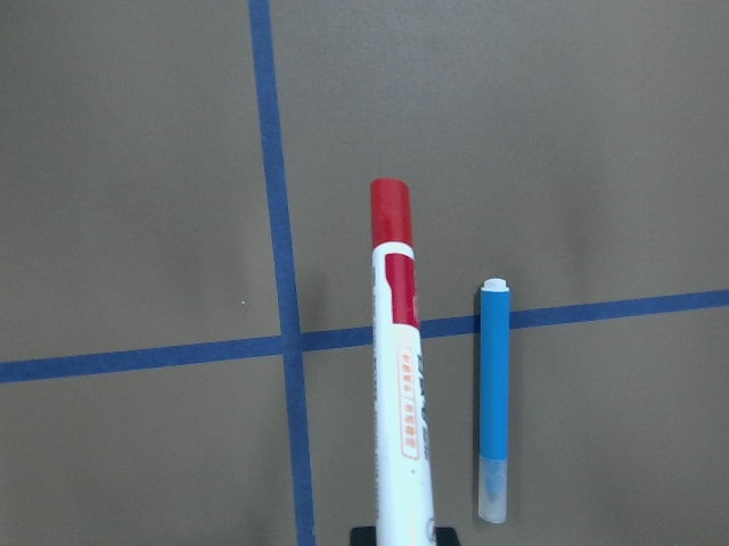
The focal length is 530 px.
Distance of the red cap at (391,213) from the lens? 17.6 centimeters.
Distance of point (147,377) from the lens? 26.5 centimeters.
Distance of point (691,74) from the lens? 30.8 centimeters.
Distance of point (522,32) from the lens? 28.8 centimeters.
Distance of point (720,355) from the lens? 32.4 centimeters.
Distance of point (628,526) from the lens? 32.0 centimeters.
